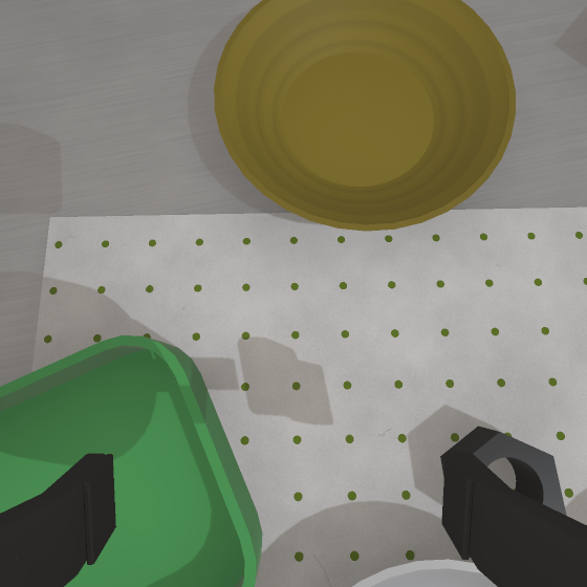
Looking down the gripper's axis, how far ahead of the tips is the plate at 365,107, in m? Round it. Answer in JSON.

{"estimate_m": 0.10}

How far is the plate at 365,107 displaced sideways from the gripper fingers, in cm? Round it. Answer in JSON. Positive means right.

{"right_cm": 4}

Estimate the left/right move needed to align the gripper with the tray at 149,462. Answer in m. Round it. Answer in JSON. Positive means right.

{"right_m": -0.06}

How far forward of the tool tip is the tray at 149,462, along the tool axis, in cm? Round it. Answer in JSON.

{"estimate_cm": 5}

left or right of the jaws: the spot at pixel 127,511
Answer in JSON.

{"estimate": "left"}

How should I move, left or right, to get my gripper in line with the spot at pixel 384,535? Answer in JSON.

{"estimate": "right"}

